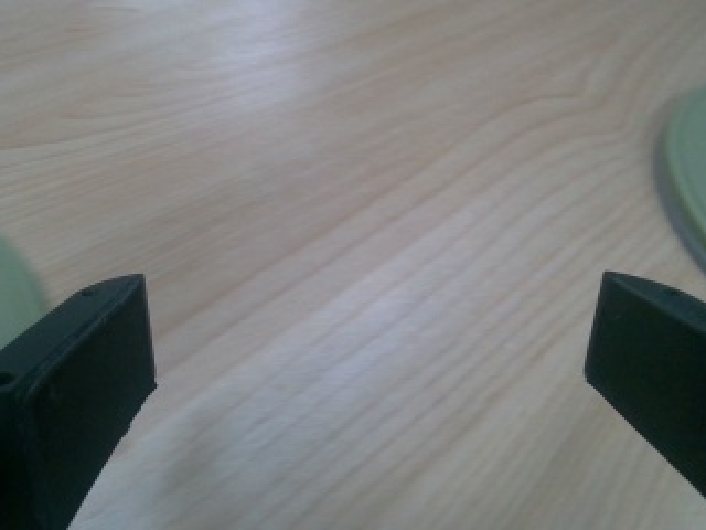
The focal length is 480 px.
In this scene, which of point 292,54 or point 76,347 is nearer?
point 76,347

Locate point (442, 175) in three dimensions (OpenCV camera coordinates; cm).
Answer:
(3.4, -3.5, 18.9)

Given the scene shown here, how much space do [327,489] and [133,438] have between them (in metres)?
0.053

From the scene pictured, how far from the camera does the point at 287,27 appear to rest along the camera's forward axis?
0.227m

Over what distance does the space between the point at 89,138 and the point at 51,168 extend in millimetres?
19

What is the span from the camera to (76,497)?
65 millimetres

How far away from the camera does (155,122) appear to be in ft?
0.599

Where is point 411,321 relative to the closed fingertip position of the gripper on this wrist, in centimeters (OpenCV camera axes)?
(1.7, 1.0, 4.0)

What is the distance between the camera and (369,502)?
12.4 cm

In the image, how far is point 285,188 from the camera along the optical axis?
174mm

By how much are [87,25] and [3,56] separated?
0.038 meters

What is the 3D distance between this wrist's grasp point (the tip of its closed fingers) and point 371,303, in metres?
0.042

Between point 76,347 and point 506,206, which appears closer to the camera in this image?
point 76,347

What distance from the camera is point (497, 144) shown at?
0.666 feet

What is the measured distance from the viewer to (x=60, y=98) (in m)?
0.182

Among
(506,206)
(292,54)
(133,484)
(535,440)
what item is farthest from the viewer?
(292,54)

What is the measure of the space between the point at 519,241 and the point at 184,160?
0.127 metres

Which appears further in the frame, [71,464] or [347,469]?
[347,469]

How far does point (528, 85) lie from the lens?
0.747ft

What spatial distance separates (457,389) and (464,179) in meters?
0.084

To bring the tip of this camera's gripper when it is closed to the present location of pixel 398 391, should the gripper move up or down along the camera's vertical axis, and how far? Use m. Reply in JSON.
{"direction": "down", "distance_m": 0.029}

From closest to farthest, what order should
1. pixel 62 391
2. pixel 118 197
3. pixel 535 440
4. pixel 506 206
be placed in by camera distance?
pixel 62 391 < pixel 535 440 < pixel 118 197 < pixel 506 206

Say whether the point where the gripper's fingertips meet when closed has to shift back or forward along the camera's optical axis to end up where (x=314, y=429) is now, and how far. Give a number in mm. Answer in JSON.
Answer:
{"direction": "forward", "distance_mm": 18}

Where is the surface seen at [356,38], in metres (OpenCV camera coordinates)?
(0.001, -0.108, 0.229)

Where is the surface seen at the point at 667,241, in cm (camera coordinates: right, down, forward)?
(11.8, -0.9, 18.8)

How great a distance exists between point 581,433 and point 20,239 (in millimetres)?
183

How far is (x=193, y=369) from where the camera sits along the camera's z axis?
13.5cm
